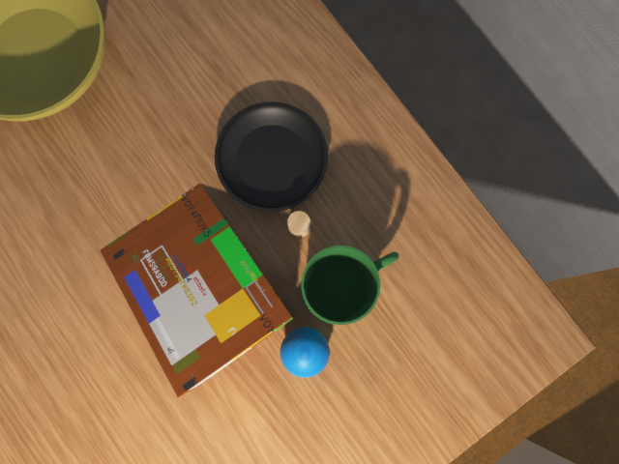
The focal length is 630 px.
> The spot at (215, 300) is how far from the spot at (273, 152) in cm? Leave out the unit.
20.1
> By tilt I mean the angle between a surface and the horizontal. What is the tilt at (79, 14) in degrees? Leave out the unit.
39
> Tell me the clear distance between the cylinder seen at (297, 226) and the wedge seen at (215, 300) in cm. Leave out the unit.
5.6
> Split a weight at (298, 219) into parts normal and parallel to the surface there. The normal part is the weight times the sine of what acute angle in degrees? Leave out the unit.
90
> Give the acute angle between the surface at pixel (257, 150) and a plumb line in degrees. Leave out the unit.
90
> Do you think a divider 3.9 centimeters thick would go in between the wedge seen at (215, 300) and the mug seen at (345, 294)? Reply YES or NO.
NO
